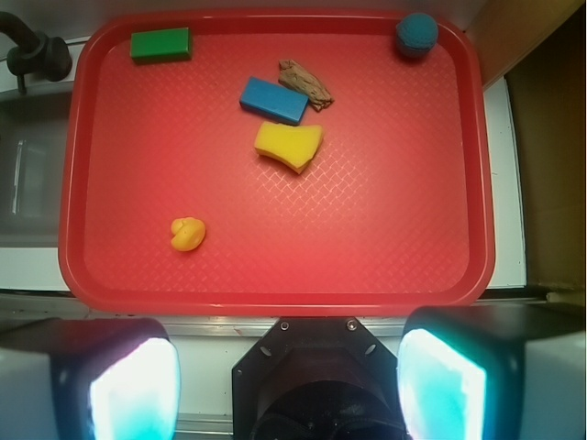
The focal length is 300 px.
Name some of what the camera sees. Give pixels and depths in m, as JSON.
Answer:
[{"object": "blue block", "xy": [272, 100], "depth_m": 0.287}]

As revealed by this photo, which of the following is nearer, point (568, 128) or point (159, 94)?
point (568, 128)

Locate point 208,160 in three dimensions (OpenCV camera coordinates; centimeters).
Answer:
(-6.9, -6.2, 29.6)

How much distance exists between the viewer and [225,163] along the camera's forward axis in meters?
0.296

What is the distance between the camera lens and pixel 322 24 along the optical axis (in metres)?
0.303

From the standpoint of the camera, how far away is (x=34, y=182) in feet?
0.984

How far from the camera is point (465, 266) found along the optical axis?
11.08 inches

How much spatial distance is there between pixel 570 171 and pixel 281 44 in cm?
29.2

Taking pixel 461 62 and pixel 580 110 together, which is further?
pixel 461 62

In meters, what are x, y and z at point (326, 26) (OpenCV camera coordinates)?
(0.050, -0.206, 0.304)

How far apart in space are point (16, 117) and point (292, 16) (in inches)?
12.58

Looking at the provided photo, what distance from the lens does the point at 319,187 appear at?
29.1cm

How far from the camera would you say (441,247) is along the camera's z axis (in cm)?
28.3

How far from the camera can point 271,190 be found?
0.292 meters

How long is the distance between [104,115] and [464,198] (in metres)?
0.374

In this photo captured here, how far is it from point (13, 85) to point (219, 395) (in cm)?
40.6

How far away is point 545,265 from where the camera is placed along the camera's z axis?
261 millimetres
